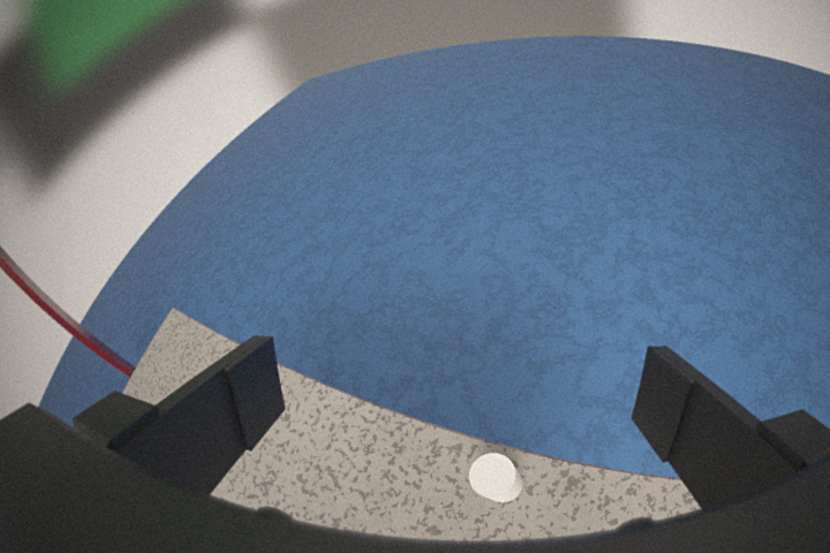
Question: Quick one: depth of the spot at pixel (315, 434)? I need it in cm.
Answer: 29.4 centimeters.

Question: Up or down in my own frame, to aim at the cylinder at pixel (496, 477)?
Answer: Down.

Question: Report the horizontal and vertical correction that brings the gripper in line with the spot at pixel (312, 477). I need it in cm.
Answer: Left by 13.2 centimeters, down by 18.3 centimeters.

Question: How much does the wrist need to advance for the fingertips to be even with the cylinder at pixel (496, 477)? I need it in cm.
Answer: 8.1 centimeters.

Question: Robot: what's my move to the spot at pixel (416, 515) in my own frame, on all axes? I need it in cm.
Answer: Left by 3.3 centimeters, down by 18.0 centimeters, forward by 10.7 centimeters.

Question: How far ahead along the tool axis is the spot at pixel (312, 477) from the TCP? I need it in cm.
Answer: 14.1 centimeters.

Question: Would the jaws have to travel up or down in the wrist-cam image to be aimed directly at the spot at pixel (315, 434)?
Answer: Down.

